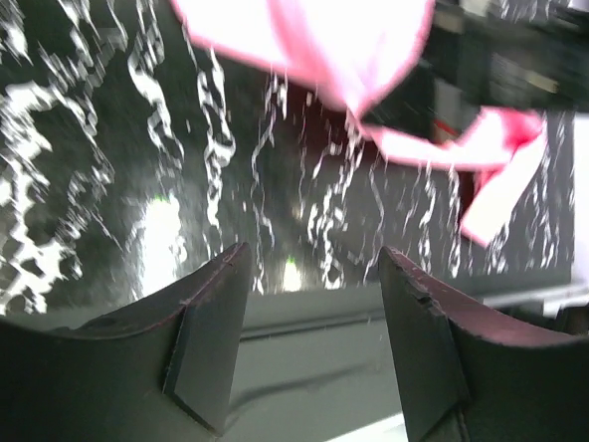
Give me the fingertip distance to the pink shirt at 297,14. [cm] Roughly is fine.
Answer: about 32 centimeters
